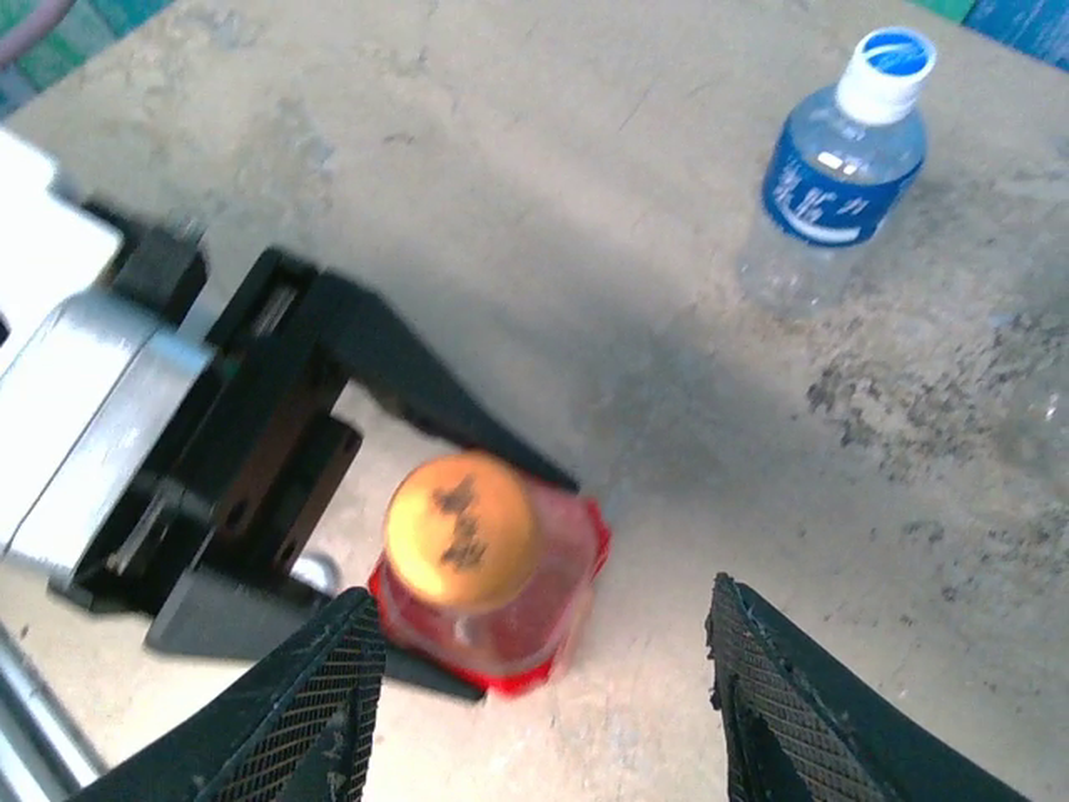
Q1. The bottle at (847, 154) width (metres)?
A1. About 0.060 m.

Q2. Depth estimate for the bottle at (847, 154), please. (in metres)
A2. About 0.281 m.

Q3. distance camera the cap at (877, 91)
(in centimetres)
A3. About 25.5 cm.

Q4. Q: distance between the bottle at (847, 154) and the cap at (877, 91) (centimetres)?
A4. About 3.0 cm.

